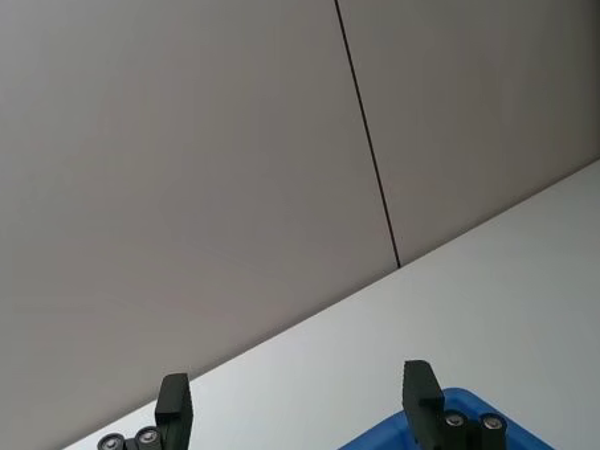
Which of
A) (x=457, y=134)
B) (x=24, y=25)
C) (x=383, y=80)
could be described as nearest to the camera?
(x=24, y=25)

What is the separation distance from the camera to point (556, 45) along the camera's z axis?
0.744 m

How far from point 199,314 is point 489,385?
284 mm

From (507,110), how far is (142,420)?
1.962ft

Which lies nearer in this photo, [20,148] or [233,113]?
[20,148]

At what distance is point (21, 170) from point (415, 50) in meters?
0.453

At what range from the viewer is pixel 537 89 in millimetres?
742

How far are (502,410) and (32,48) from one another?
1.587ft

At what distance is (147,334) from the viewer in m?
0.520

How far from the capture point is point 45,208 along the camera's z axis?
17.71 inches

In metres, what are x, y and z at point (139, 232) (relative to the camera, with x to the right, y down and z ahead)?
(-0.155, 0.007, 0.497)

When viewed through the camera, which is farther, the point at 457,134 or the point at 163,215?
the point at 457,134

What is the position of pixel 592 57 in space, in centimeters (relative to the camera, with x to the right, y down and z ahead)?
(43.3, -24.8, 78.7)

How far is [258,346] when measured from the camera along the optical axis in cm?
58.4

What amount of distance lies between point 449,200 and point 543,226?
0.120 meters

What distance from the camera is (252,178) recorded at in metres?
0.548

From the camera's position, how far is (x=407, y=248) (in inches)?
26.58

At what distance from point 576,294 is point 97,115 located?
0.493 meters

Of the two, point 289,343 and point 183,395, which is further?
point 289,343

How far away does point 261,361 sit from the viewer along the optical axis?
551 mm

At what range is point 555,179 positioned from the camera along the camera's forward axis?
2.625 ft

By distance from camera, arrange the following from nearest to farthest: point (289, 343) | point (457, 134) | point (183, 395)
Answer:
point (183, 395), point (289, 343), point (457, 134)

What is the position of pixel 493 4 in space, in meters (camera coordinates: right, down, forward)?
(0.247, -0.283, 0.673)
